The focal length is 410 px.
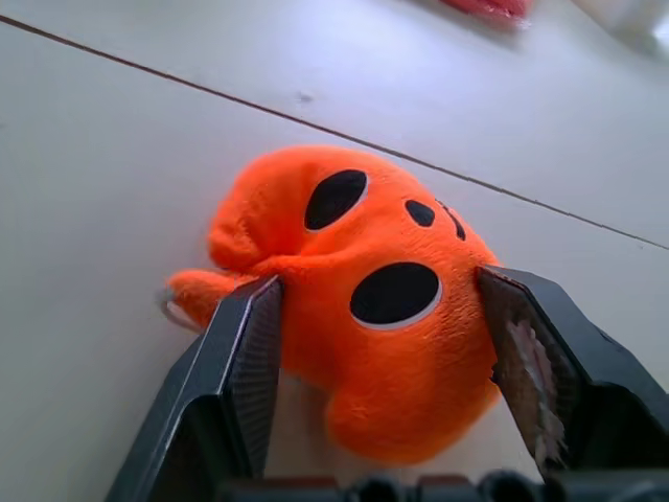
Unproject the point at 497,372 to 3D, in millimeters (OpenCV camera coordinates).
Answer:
(38, 28, 93)

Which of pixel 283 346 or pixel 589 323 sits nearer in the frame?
pixel 589 323

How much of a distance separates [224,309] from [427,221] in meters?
0.057

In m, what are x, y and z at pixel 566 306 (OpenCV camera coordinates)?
(0.042, 0.010, 0.072)

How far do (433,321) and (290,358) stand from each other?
3.7 centimetres

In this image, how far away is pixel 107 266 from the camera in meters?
0.116

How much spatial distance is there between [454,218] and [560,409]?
6.0 centimetres

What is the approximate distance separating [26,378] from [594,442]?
0.119 metres

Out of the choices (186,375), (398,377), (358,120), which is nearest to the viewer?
(186,375)

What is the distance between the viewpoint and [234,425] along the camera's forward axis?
0.064 metres

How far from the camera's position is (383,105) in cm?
20.7

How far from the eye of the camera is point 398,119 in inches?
8.03

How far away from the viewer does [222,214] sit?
11.7 cm

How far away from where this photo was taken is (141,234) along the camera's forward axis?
0.406ft

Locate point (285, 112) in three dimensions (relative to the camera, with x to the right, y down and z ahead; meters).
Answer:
(-0.019, -0.061, 0.180)

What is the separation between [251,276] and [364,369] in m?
0.039

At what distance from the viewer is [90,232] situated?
121 millimetres

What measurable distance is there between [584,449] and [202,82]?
176mm

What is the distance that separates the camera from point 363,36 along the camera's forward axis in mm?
238

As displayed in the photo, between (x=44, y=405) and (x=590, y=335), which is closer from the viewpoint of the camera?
(x=590, y=335)

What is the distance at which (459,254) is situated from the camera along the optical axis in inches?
4.06

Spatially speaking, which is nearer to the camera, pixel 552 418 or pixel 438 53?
pixel 552 418

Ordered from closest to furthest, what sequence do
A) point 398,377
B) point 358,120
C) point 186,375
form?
point 186,375, point 398,377, point 358,120
